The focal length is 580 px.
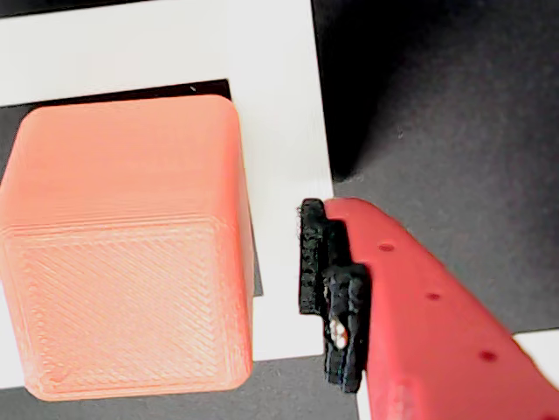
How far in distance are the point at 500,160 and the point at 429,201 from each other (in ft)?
0.034

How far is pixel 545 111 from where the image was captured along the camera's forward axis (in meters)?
0.069

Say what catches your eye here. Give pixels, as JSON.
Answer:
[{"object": "orange cube", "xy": [122, 254]}]

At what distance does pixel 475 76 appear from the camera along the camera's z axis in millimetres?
67

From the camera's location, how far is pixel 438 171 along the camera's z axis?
0.073 metres

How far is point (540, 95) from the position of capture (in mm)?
68

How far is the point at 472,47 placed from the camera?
0.217 feet

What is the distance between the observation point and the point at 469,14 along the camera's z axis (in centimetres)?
6.5

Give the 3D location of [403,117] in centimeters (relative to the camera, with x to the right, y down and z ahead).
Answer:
(1.3, -1.1, 6.9)

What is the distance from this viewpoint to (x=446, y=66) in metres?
0.067

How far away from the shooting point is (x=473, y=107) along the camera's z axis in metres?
0.069

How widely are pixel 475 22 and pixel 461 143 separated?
1.5cm

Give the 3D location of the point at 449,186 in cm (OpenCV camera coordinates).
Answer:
(1.9, -0.3, 7.4)

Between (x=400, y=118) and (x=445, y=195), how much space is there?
12 millimetres
